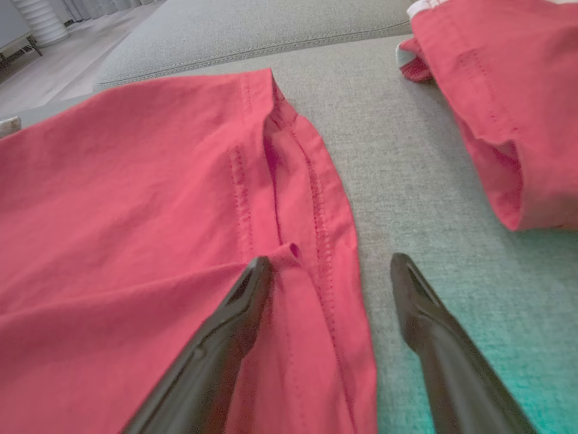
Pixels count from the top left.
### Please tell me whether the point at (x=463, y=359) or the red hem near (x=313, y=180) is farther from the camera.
red hem near (x=313, y=180)

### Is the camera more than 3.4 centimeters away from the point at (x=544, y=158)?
yes

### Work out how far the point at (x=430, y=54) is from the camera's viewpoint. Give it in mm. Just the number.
127

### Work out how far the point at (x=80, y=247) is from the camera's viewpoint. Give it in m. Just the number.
0.130

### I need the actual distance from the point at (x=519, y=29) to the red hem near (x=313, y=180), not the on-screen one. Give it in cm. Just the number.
10.4

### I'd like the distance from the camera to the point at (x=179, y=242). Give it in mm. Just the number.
123

